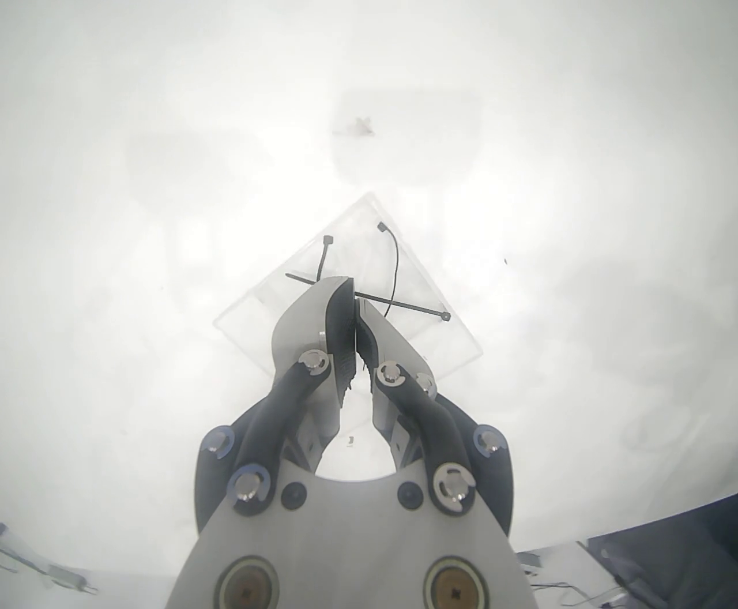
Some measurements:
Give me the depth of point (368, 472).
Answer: Approx. 0.229 metres.
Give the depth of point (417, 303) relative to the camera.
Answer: Approx. 0.171 metres.
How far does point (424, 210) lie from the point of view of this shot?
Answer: Approx. 0.151 metres.
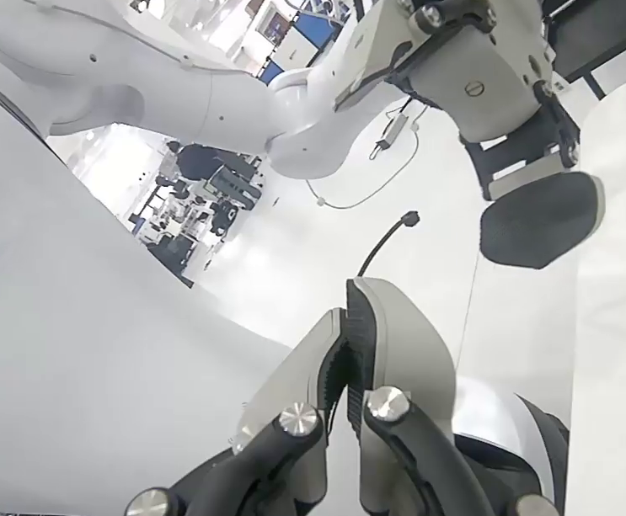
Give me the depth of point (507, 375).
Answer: Approx. 1.120 metres.
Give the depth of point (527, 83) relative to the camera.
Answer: Approx. 0.184 metres.
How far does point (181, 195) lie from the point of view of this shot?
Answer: Approx. 4.691 metres.
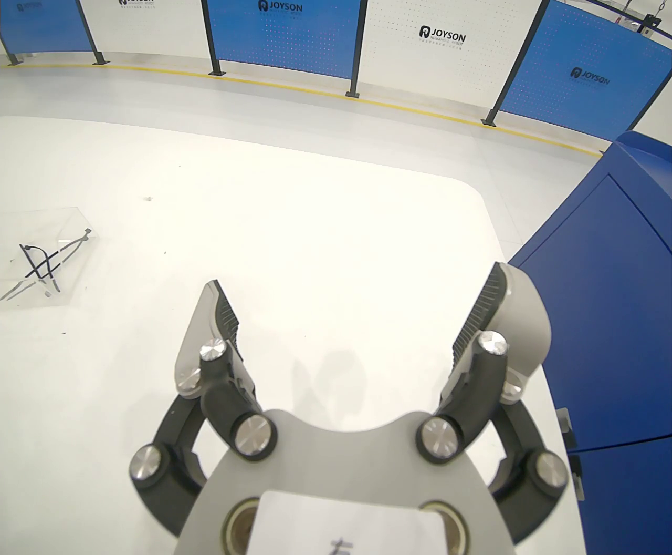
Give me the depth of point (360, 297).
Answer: Approx. 0.265 metres.
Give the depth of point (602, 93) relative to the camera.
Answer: Approx. 2.174 metres.
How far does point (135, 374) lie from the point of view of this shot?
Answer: Approx. 0.187 metres.
